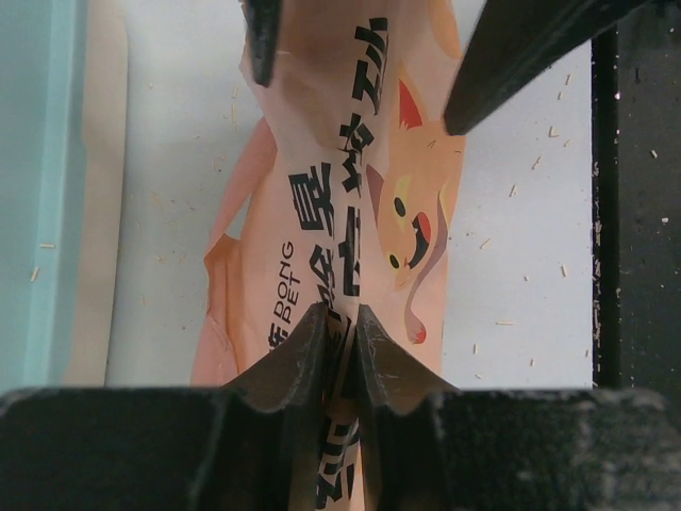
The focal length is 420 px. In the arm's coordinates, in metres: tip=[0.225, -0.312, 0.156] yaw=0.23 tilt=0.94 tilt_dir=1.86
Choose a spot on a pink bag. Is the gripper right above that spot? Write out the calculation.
Pink bag: pixel (348, 172)
Where the gripper would land: (339, 308)
Error right in the picture ≈ 0.006 m
Error up in the picture ≈ 0.043 m
Picture right, in the arm's axes = (cos(yaw), sin(yaw)) = (cos(0.23), sin(0.23)) = (0.974, 0.228)
Picture up, in the arm's axes = (-sin(yaw), cos(yaw)) = (-0.228, 0.974)
Move = error right × picture right + error up × picture up = 0.006 × (0.974, 0.228) + 0.043 × (-0.228, 0.974) = (-0.004, 0.043) m
New position = tip + move = (0.225, -0.312) + (-0.004, 0.043) = (0.221, -0.269) m
Length of the move = √((-0.004)² + 0.043²) = 0.043 m
Lined up (within 0.02 m)? 0.043 ≥ 0.02, so no
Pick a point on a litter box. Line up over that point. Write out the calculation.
Litter box: pixel (62, 47)
Where the gripper would land: (339, 308)
Error right in the picture ≈ -0.149 m
Error up in the picture ≈ 0.133 m
Picture right, in the arm's axes = (cos(yaw), sin(yaw)) = (cos(0.23), sin(0.23)) = (0.974, 0.228)
Picture up, in the arm's axes = (-sin(yaw), cos(yaw)) = (-0.228, 0.974)
Move = error right × picture right + error up × picture up = -0.149 × (0.974, 0.228) + 0.133 × (-0.228, 0.974) = (-0.175, 0.096) m
New position = tip + move = (0.225, -0.312) + (-0.175, 0.096) = (0.050, -0.216) m
Length of the move = √((-0.175)² + 0.096²) = 0.200 m
Lined up already (within 0.02 m)? 0.200 ≥ 0.02, so no
